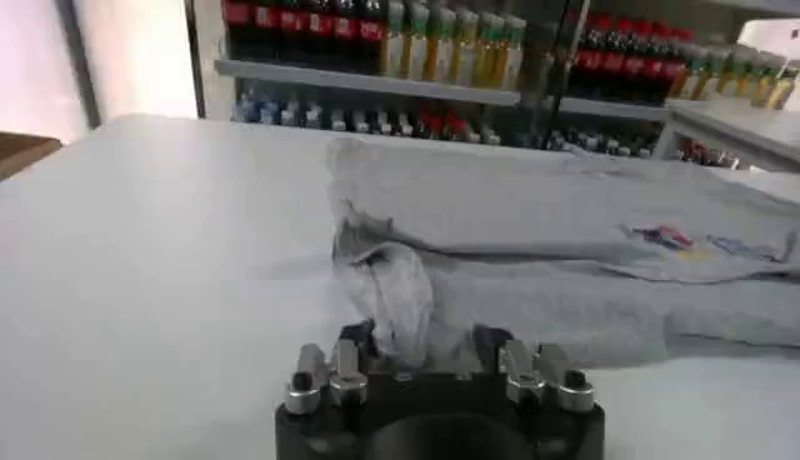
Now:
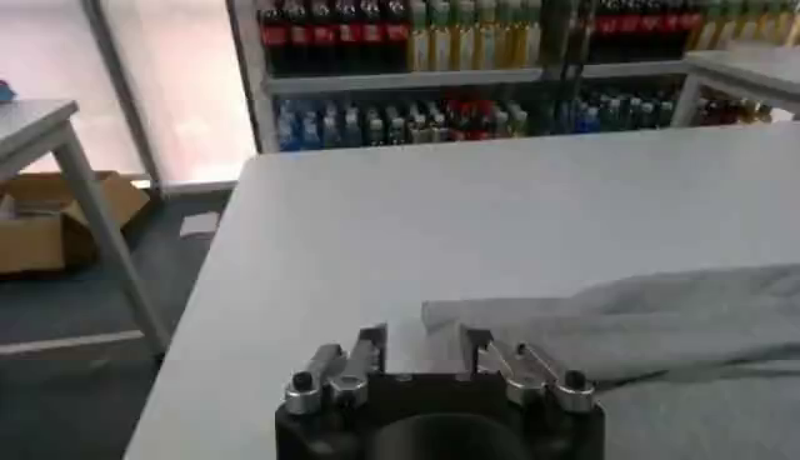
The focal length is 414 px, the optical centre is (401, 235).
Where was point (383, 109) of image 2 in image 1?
[349, 112]
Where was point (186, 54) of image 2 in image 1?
[154, 27]
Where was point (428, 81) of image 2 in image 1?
[400, 89]
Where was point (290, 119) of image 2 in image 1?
[247, 108]
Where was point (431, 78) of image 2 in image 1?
[404, 85]
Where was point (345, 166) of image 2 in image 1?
[236, 139]
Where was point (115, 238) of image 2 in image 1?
hidden
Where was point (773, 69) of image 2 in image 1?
[750, 125]
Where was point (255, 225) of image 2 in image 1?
[67, 183]
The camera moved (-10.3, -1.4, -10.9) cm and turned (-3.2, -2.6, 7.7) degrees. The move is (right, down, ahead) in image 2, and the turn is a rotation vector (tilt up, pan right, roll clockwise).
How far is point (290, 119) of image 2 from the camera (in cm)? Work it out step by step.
In image 1: (247, 108)
Lens distortion: small
Corrected for the turn = (247, 108) rotated by (3.2, 2.6, -7.7) degrees = (248, 105)
Disparity in x = 248 − 290 = -42 px
Pixels from centre = 248 − 401 = -153 px
Depth = (focal length × move right − pixels from centre × move ahead) / disparity = (414 × (-10.3) − (-153) × (-10.9)) / (-42) = (-4264.2 − 1667.7) / (-42) = -5931.9 / (-42) = 141.2 cm
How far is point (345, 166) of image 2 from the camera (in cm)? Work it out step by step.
In image 1: (236, 139)
Lens distortion: small
Corrected for the turn = (236, 139) rotated by (3.2, 2.6, -7.7) degrees = (243, 138)
Disparity in x = 243 − 345 = -102 px
Pixels from centre = 243 − 401 = -158 px
Depth = (focal length × move right − pixels from centre × move ahead) / disparity = (414 × (-10.3) − (-158) × (-10.9)) / (-102) = (-4264.2 − 1722.2) / (-102) = -5986.4 / (-102) = 58.7 cm
